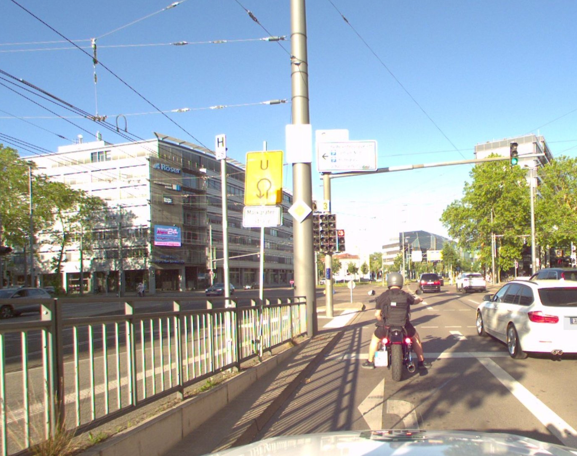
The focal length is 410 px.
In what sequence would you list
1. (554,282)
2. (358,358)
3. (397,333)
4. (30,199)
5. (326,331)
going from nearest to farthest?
(397,333)
(554,282)
(358,358)
(326,331)
(30,199)

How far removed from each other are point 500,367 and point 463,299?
17690 mm

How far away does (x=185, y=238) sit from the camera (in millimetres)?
78167

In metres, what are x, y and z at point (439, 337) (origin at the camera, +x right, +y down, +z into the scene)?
(3.62, 2.59, 9.16)

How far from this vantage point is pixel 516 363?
5972 mm

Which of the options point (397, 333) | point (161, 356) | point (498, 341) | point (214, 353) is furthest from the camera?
point (498, 341)

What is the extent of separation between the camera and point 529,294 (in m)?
6.23

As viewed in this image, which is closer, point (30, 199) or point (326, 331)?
point (326, 331)

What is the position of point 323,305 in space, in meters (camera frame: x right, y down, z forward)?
(1.97, 4.06, 21.72)

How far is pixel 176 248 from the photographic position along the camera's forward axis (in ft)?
251

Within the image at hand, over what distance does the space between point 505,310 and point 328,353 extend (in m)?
3.59

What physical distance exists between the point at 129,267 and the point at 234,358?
73410 millimetres

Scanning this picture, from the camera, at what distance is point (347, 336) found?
10.1 m

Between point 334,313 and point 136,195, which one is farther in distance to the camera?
point 136,195

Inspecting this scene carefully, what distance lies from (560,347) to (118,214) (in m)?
77.7

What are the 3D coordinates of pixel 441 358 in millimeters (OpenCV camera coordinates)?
(2776, 2333, 6861)

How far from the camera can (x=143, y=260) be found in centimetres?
7348

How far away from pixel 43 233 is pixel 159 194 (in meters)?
17.9

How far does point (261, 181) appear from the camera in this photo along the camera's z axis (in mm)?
7124

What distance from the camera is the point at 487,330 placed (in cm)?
863

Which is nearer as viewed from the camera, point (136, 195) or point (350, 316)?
point (350, 316)

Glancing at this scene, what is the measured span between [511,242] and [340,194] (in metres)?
60.6

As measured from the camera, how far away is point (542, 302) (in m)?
5.69
